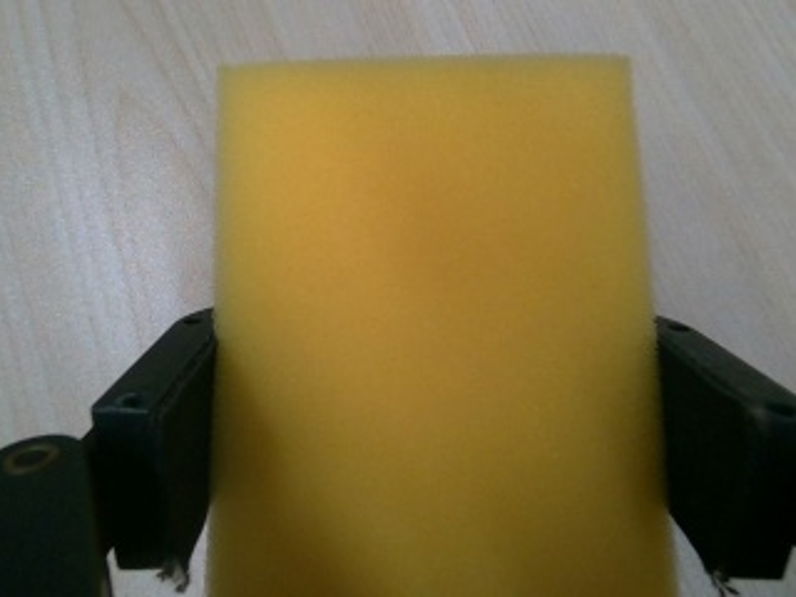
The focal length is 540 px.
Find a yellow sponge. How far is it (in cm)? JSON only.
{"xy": [441, 458], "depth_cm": 7.9}
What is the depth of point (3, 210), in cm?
12.0
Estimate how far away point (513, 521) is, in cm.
7.8
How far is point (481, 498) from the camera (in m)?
0.078
